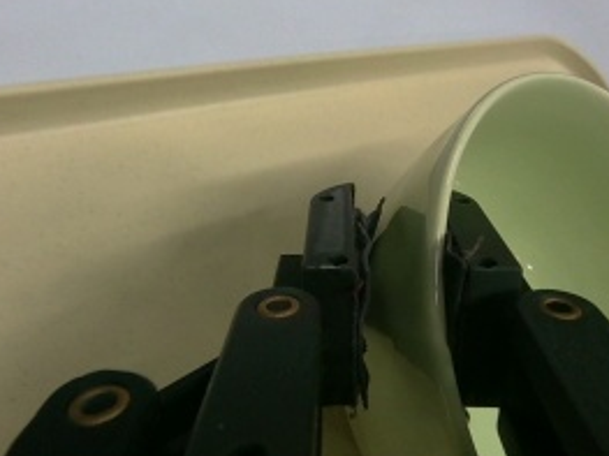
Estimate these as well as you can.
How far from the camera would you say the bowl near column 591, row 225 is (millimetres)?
178

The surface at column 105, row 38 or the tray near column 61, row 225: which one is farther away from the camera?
surface at column 105, row 38

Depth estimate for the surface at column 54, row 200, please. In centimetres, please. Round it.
14

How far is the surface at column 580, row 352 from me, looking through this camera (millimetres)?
60

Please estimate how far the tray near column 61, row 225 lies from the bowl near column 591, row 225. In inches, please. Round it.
7

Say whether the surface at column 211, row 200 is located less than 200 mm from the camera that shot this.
yes

